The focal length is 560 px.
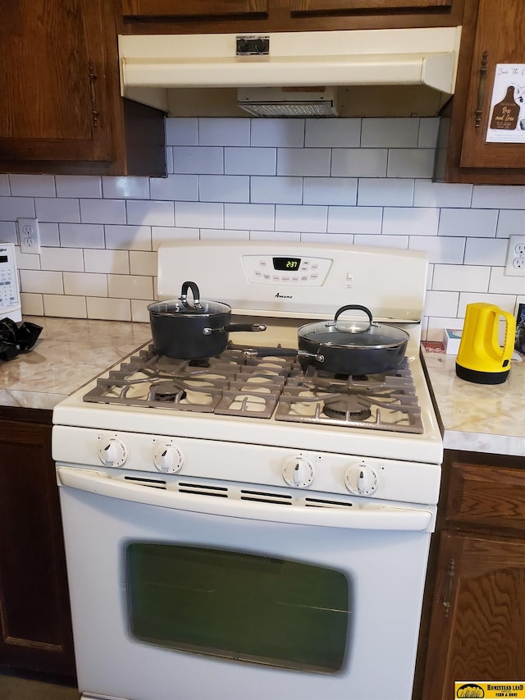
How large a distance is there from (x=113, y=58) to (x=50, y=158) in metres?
0.31

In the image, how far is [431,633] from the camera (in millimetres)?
1208

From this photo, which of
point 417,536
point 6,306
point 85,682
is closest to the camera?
point 417,536

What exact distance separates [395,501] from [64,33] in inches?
52.5

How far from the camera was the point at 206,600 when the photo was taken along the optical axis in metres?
1.22

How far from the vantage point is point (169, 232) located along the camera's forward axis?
1776 mm

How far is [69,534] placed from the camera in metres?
1.24

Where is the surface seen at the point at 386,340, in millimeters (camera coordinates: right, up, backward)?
(298, 24, -1340)

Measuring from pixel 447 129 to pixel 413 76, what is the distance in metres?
0.21

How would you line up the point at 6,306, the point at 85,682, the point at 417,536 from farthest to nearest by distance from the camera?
the point at 6,306
the point at 85,682
the point at 417,536

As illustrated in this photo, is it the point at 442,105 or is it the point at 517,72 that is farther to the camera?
the point at 442,105

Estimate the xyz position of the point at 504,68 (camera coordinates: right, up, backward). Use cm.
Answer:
(53, 61, -122)

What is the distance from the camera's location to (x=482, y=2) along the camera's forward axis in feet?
3.88

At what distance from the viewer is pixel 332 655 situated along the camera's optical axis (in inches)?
46.0

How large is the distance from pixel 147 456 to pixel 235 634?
1.48 feet

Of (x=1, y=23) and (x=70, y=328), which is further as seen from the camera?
(x=70, y=328)

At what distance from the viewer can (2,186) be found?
1.84 metres

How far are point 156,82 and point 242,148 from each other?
41 centimetres

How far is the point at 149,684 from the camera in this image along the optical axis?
1.28 m

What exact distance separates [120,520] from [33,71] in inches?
44.2

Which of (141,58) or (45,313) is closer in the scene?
(141,58)

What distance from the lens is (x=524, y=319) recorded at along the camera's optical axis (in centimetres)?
160

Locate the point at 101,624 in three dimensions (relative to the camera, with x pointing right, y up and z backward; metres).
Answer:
(-0.37, -0.62, -1.27)
